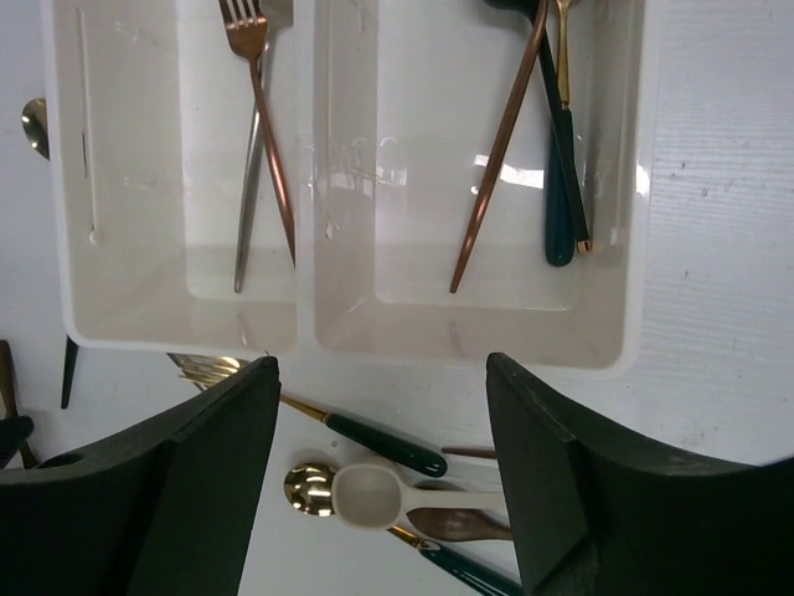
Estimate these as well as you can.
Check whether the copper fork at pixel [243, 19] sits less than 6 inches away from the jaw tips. Nope.
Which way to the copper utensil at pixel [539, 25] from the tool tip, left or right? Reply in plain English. I'd say right.
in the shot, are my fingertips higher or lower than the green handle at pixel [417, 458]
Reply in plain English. The fingertips are higher in the shot.
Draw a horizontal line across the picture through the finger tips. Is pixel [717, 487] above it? Nope.
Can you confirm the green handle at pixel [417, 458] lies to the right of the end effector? Yep.
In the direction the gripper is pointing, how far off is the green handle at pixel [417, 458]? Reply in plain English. 1.7 inches from the fingertips.
